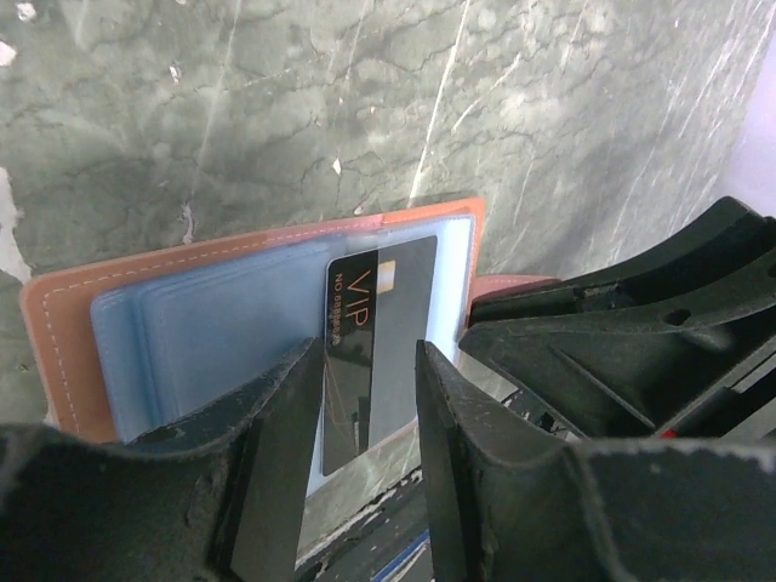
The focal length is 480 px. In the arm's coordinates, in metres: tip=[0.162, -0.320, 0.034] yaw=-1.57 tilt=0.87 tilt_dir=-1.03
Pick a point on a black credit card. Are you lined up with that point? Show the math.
Black credit card: at (378, 290)
Spot straight below the gripper: (349, 331)
Error right in the picture ≈ 0.015 m
Error up in the picture ≈ 0.011 m
Picture right, in the arm's axes = (cos(yaw), sin(yaw)) = (cos(-1.57), sin(-1.57)) = (0.001, -1.000)
Picture up, in the arm's axes = (-sin(yaw), cos(yaw)) = (1.000, 0.001)
Move = error right × picture right + error up × picture up = 0.015 × (0.001, -1.000) + 0.011 × (1.000, 0.001) = (0.011, -0.015) m
Target = tip + move = (0.162, -0.320) + (0.011, -0.015) = (0.173, -0.335) m
Length of the move = √(0.011² + (-0.015)²) = 0.019 m
Lined up (within 0.02 m)? 0.019 < 0.02, so yes
